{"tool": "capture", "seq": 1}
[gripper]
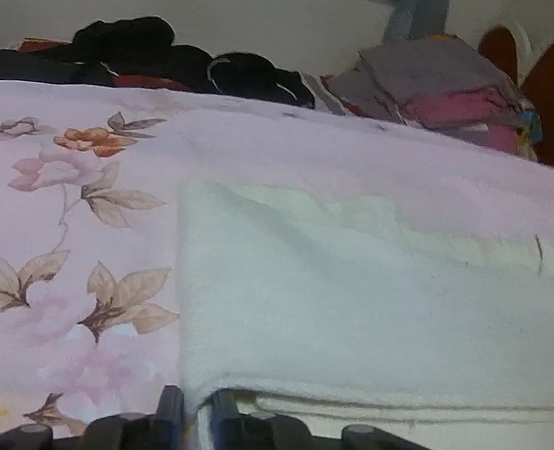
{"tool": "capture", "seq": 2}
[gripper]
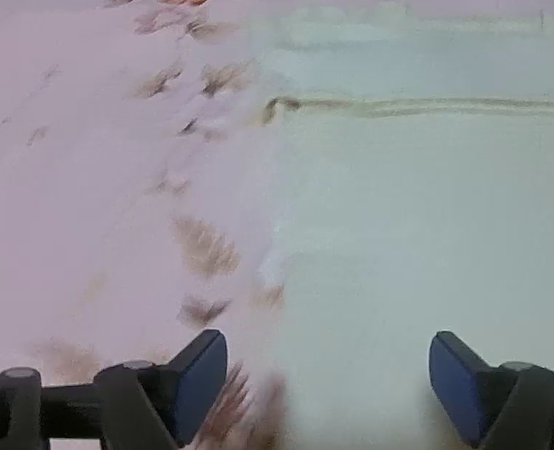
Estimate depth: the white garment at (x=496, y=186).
Around 318 mm.

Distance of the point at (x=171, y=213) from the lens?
Around 318 mm.

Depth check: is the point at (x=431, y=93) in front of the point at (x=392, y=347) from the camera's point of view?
Nope.

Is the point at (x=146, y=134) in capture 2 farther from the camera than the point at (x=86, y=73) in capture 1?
Nope.

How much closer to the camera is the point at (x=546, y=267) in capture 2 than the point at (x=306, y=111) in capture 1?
222 mm.

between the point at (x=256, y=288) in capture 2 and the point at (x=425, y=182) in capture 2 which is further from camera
The point at (x=425, y=182) in capture 2.

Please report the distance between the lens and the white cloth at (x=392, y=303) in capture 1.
Around 231 mm.

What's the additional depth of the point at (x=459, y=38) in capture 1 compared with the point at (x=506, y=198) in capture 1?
Around 1513 mm.

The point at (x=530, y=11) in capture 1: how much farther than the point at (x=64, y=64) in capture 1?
Around 603 mm.

